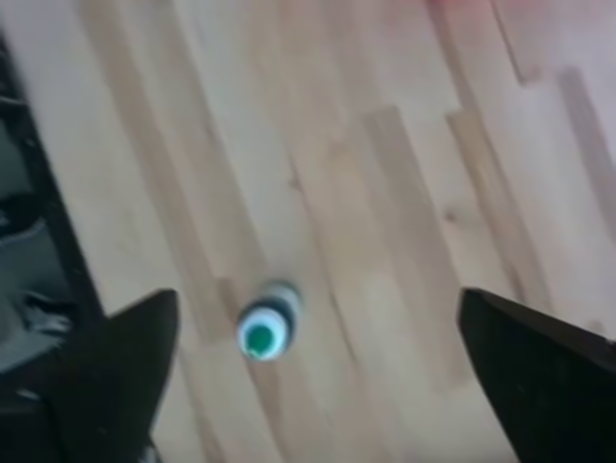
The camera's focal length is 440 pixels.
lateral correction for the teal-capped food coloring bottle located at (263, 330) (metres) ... 0.024 to the left
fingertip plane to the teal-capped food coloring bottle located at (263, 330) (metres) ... 0.114
